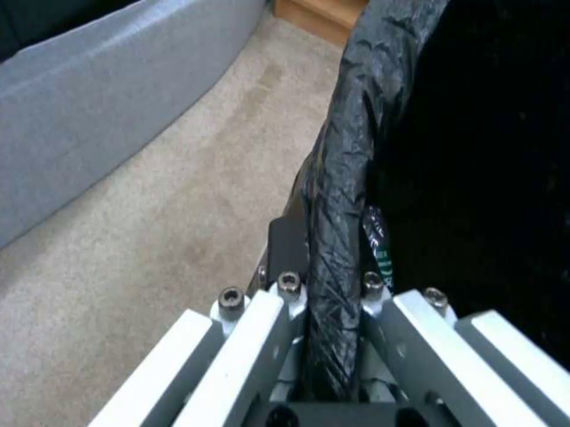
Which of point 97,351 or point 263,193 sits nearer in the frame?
point 97,351

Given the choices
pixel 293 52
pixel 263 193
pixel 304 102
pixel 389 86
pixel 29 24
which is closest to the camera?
pixel 389 86

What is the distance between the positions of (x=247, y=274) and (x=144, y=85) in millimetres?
311

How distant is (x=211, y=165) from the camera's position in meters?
0.581

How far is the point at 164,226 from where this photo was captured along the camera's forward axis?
498 millimetres

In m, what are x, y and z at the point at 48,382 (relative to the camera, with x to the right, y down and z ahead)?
(-0.301, 0.162, 0.364)

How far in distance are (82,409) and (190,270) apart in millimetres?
190

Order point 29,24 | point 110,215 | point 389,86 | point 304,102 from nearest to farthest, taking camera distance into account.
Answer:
point 389,86
point 29,24
point 110,215
point 304,102

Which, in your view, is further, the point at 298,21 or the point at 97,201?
the point at 298,21

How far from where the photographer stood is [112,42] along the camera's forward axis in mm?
434

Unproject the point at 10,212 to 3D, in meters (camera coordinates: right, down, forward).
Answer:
(-0.394, 0.000, 0.410)

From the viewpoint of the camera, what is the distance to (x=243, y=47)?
80.0 cm

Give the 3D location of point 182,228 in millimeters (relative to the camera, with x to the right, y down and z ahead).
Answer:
(-179, 20, 504)

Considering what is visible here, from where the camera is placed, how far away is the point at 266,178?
59.2cm

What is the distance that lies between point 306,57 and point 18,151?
67.7 centimetres

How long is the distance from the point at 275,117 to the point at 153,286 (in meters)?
0.394

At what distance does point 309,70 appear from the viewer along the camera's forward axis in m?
0.808

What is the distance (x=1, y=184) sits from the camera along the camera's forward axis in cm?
38.6

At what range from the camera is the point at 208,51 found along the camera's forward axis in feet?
2.073

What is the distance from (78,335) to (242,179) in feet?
1.065

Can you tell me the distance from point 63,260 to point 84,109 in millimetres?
177

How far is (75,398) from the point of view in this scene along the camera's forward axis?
1.184 ft

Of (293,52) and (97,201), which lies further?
(293,52)
